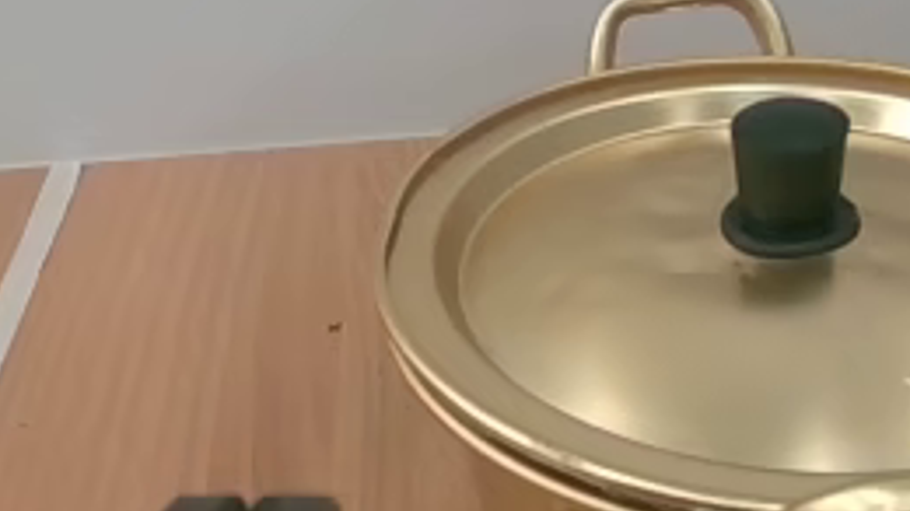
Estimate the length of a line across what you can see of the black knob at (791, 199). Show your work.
Actual size ≈ 3.2 cm
Opposite edges: (791, 99), (791, 257)
Size in the image = 257 - 99 = 158 px
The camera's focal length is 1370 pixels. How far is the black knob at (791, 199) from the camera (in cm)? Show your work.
Depth = focal length * actual size / size in the image = 1370 * 3.2 / 158 = 27.7 cm
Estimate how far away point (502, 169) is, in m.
0.32
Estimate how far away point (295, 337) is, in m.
0.40
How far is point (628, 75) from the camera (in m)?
0.35
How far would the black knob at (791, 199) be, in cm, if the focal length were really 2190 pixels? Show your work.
Depth = focal length * actual size / size in the image = 2190 * 3.2 / 158 = 44.4 cm
